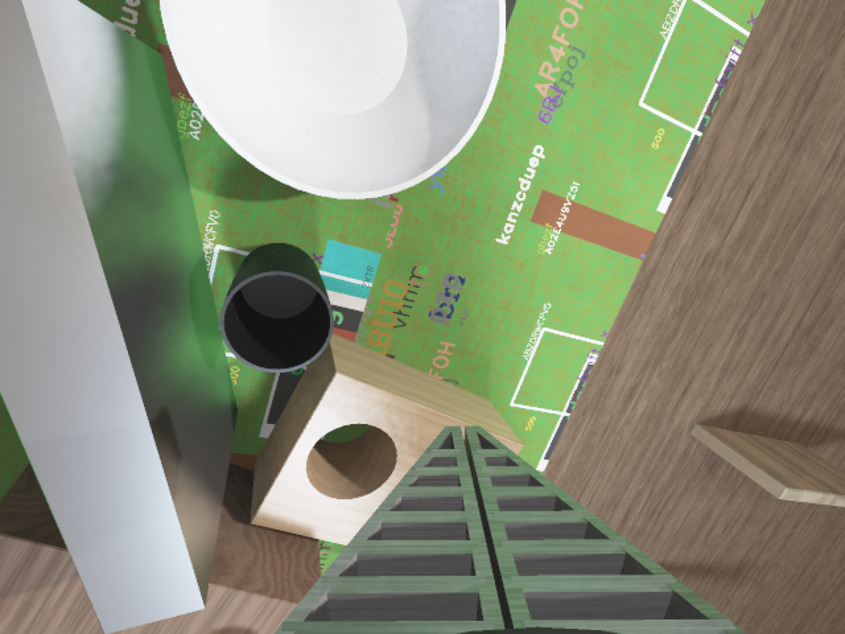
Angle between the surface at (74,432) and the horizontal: 0 degrees
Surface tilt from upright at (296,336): 1 degree
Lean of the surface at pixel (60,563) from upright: 90 degrees
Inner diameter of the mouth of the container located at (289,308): 38 millimetres
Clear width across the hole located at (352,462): 42 millimetres
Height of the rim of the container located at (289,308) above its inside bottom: 52 millimetres
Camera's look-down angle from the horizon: 64 degrees
